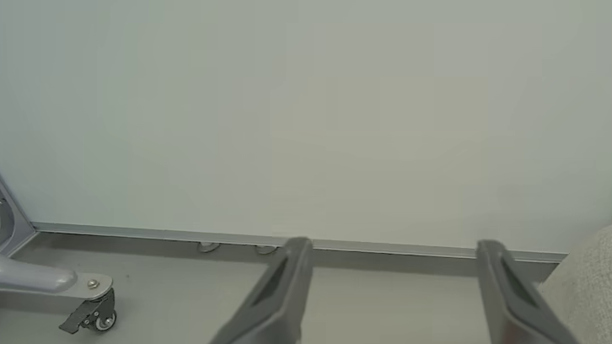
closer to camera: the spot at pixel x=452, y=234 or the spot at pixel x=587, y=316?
the spot at pixel x=587, y=316
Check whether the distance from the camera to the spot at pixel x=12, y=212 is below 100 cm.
yes
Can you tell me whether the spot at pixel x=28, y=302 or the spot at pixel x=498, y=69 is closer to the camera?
the spot at pixel x=498, y=69
